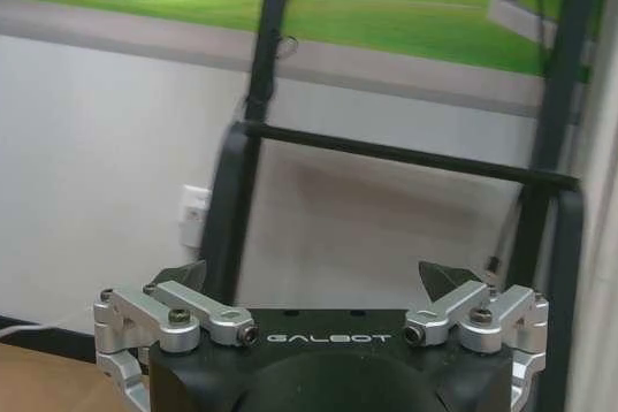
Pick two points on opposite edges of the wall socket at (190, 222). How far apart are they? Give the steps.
True size ≈ 12.3 cm
Opposite edges: (186, 245), (198, 188)
Size in pixels = sqrt((198 - 186)^2 + (245 - 188)^2) = 58 px
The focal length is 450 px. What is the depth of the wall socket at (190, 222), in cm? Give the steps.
Distance = focal length * true size / size in pixels = 450 * 12.3 / 58 = 95.4 cm
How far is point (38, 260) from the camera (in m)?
1.002
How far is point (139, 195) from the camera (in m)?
0.975
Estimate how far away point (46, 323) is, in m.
1.006
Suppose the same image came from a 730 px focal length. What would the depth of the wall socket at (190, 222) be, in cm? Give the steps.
Distance = focal length * true size / size in pixels = 730 * 12.3 / 58 = 154.8 cm
